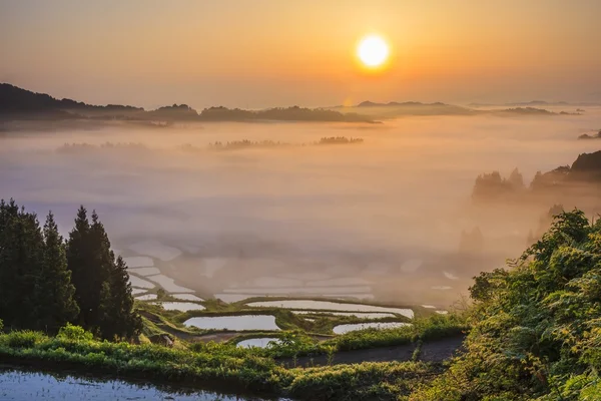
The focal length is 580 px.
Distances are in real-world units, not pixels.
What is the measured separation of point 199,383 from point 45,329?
1530 cm

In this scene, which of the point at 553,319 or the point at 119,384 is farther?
the point at 119,384

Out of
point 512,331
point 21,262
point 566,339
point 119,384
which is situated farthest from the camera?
point 21,262

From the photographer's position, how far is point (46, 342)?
17375 mm

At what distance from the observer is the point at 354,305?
253ft

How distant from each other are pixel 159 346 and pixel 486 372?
10.1 meters

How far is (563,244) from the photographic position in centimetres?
1353

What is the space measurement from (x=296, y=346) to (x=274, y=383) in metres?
7.47

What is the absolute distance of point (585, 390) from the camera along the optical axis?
7828mm

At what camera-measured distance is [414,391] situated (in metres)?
15.7

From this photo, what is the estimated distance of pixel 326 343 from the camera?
23703 millimetres

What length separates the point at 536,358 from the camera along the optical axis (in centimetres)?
984

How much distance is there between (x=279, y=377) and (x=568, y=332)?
869 cm

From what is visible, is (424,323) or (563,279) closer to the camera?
(563,279)

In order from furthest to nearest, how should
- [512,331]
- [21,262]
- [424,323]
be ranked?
[21,262] > [424,323] > [512,331]

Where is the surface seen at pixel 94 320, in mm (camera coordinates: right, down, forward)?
(-11603, 6747, 32812)

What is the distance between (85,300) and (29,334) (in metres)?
15.8

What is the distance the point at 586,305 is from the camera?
33.6ft

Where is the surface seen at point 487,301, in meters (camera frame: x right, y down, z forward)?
(5.28, 2.85, 16.45)

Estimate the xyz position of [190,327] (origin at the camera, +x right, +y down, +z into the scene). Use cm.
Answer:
(-906, 1046, 4806)

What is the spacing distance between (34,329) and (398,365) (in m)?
18.2

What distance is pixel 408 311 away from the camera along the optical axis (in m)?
76.3

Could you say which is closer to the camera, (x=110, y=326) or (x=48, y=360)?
(x=48, y=360)
